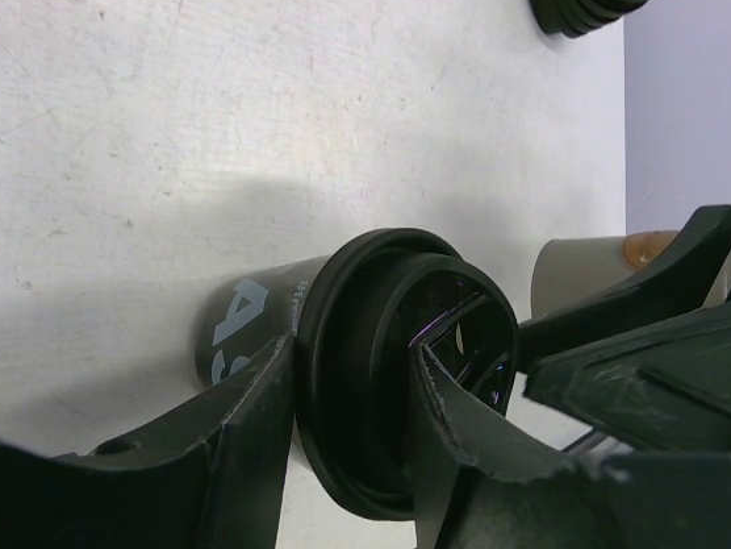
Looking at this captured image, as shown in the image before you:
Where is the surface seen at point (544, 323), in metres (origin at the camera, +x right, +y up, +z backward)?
(0.074, -0.020, -0.212)

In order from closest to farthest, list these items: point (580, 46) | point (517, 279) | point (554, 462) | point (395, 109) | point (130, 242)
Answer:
point (554, 462) < point (130, 242) < point (395, 109) < point (517, 279) < point (580, 46)

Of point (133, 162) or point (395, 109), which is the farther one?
point (395, 109)

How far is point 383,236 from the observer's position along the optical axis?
6.23 inches

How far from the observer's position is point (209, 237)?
0.713 feet

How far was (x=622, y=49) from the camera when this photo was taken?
0.613 meters

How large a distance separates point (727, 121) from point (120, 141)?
0.665m

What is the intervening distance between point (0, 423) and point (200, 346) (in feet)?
0.233

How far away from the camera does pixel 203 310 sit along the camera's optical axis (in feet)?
0.705

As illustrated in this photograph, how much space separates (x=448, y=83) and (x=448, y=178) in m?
0.063

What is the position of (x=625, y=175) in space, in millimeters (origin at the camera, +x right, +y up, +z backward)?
(312, 118, -620)

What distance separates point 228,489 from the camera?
0.260 feet

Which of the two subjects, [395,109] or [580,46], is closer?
[395,109]

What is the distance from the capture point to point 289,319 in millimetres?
155

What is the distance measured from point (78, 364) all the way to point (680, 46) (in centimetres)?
73.1

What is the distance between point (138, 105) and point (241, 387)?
0.458ft

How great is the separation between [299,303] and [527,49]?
0.373 meters

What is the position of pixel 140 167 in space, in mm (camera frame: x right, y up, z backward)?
(-85, 40, -196)

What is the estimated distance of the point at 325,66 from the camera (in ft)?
0.870

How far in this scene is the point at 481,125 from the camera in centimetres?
37.7

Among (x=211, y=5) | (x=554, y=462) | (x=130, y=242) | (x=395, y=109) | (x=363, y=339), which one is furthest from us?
(x=395, y=109)

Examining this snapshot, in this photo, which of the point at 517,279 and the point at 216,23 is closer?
the point at 216,23

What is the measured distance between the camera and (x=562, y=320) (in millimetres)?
211
